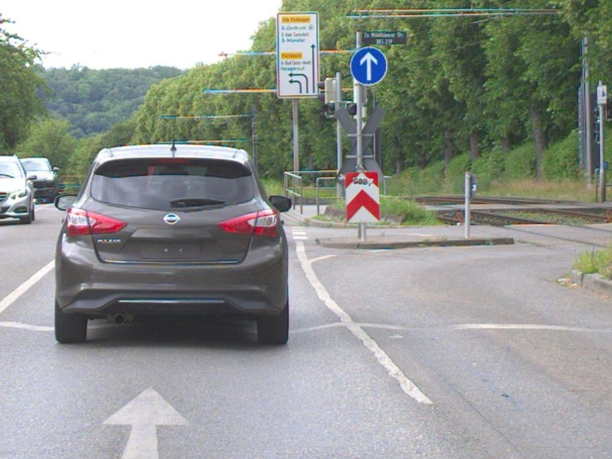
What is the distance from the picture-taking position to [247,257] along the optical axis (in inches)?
654

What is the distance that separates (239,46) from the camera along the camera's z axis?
68314 millimetres

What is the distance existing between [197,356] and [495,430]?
4.67 metres

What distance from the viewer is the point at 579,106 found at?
260 ft

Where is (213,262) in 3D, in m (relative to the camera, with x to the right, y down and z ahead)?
(-0.67, 0.24, 16.66)

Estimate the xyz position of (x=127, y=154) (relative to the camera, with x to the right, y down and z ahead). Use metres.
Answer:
(-1.36, -0.57, 17.58)

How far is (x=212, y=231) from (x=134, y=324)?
2.87 ft

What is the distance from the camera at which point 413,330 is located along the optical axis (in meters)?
19.4

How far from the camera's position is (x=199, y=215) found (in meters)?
16.6

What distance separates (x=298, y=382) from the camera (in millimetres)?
15030

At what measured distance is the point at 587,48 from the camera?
254 feet

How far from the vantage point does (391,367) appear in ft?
51.6

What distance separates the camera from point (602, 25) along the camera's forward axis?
68.9m

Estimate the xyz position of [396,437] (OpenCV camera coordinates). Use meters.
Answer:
(0.46, 1.06, 11.94)
